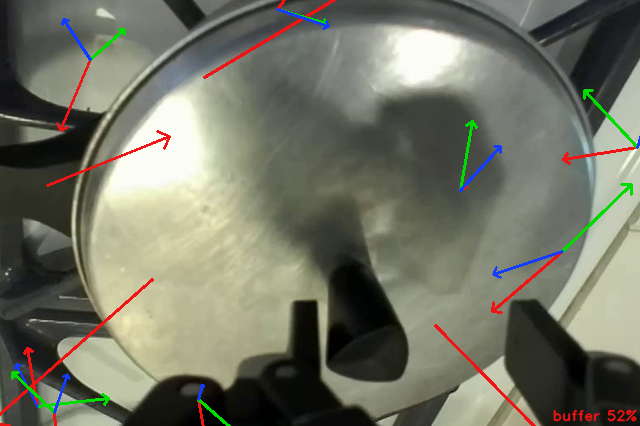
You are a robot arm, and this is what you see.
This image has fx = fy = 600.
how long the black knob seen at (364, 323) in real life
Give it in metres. ~0.033 metres
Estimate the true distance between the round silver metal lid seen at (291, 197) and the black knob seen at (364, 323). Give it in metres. ~0.040 metres
